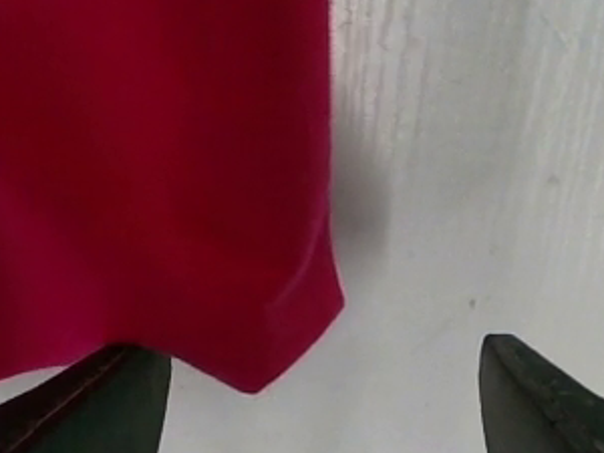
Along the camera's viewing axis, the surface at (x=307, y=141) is 147 mm out.
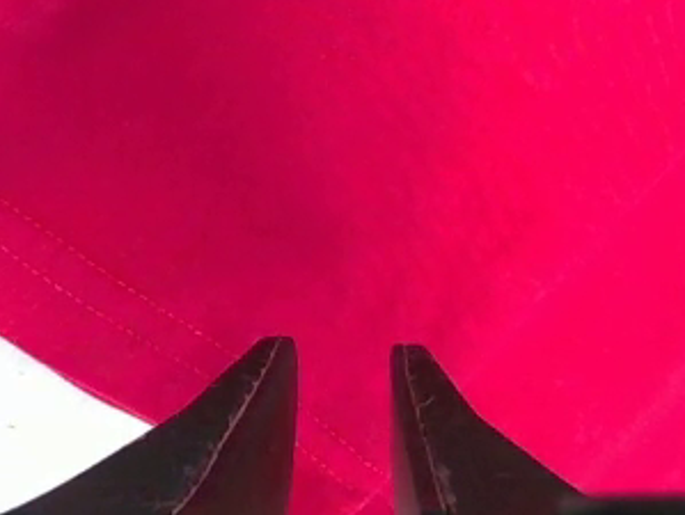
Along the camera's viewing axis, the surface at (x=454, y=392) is 116 mm out.
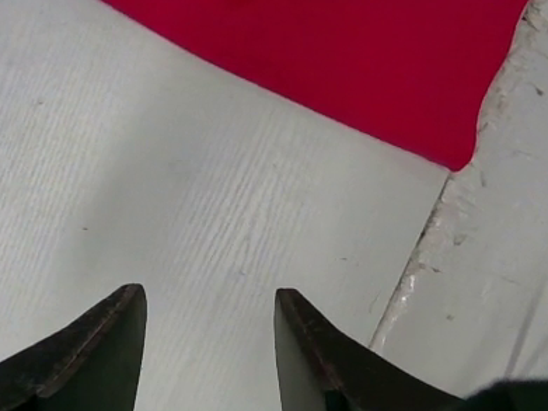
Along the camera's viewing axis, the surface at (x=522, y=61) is 365 mm out.
